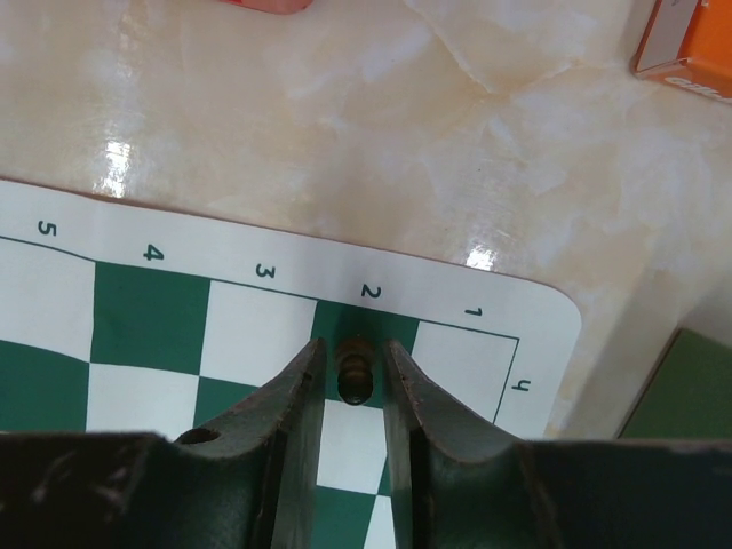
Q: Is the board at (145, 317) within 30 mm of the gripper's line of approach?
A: no
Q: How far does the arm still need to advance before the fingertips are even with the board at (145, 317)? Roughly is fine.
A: The board at (145, 317) lies ahead of the gripper tips, along the gripper axis, by 0.01 m.
